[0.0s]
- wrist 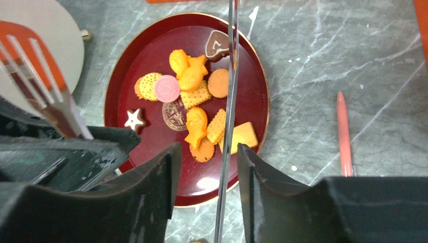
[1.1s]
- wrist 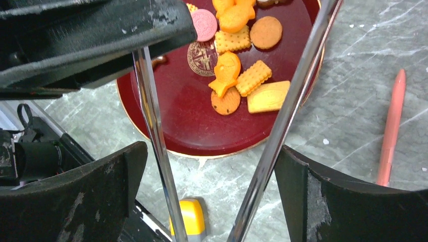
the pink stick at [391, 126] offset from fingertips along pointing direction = 6 cm
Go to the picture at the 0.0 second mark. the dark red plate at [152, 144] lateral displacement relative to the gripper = left: 11 cm
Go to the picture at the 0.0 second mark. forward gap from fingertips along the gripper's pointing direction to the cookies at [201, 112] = 14 cm
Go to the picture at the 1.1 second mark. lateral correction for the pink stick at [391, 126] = right
